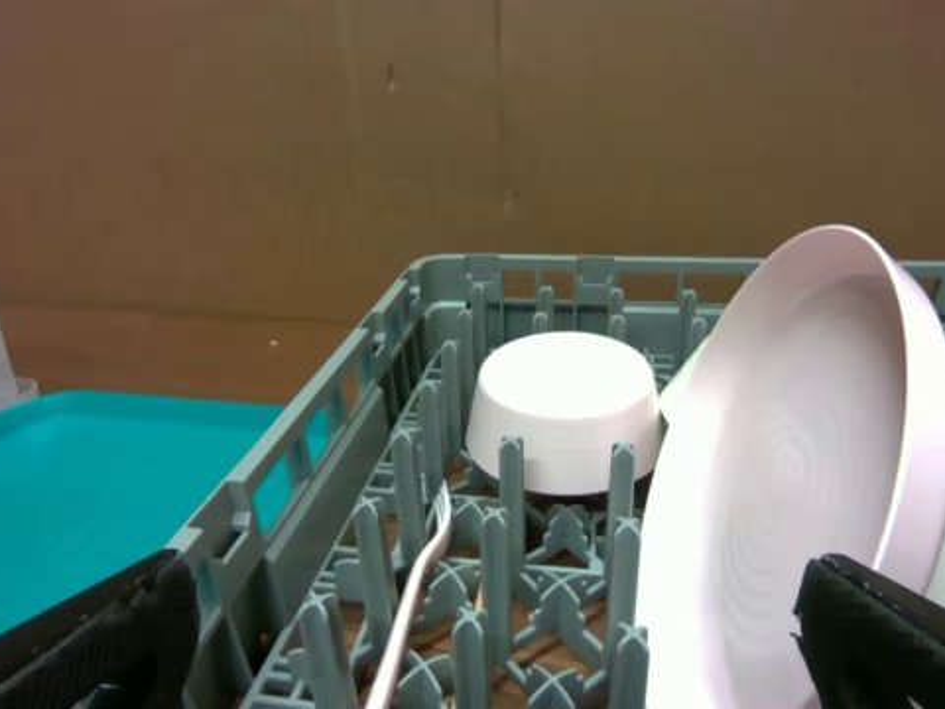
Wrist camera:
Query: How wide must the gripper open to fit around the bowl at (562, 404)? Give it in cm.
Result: 10.1 centimetres
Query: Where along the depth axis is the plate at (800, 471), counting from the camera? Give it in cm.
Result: 24.2 centimetres
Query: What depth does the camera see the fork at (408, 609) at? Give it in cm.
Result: 28.2 centimetres
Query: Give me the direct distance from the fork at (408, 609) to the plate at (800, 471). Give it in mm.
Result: 174 millimetres
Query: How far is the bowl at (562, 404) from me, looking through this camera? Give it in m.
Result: 0.327 metres
